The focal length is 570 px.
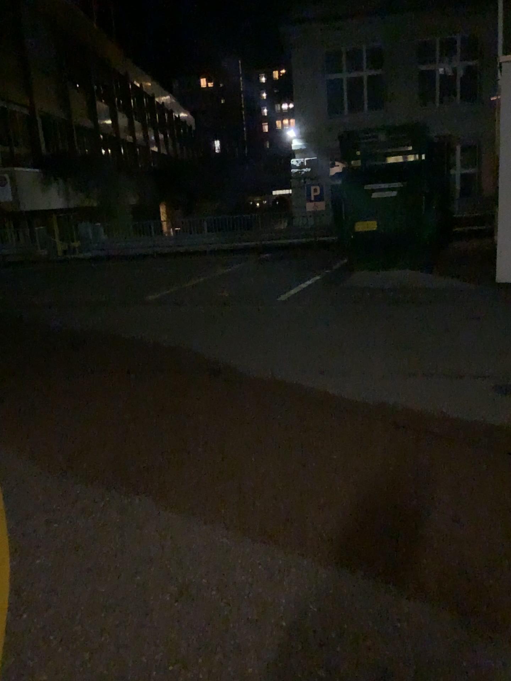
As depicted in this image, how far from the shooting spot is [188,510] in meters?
2.90

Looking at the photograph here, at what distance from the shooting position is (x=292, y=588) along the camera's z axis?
226 centimetres

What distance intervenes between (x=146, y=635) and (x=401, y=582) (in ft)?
3.27

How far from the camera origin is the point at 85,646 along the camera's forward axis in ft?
6.57

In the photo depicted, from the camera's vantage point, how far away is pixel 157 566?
8.03 ft

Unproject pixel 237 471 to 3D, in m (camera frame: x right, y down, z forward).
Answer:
(-0.10, 0.80, 3.31)

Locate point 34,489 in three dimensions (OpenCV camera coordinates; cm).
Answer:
(-124, 89, 321)

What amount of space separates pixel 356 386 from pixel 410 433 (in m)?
1.06

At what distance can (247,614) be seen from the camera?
6.95 feet

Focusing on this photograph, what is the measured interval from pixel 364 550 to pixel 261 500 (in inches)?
26.6

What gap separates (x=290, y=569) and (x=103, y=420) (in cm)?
230

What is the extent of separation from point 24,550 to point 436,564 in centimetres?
183

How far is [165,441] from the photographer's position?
3793mm

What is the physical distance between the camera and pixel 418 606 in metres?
2.10

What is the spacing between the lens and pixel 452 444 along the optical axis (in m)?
3.52

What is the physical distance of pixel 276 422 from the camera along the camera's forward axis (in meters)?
4.03

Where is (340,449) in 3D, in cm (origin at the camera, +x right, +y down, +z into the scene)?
(54, 73, 355)
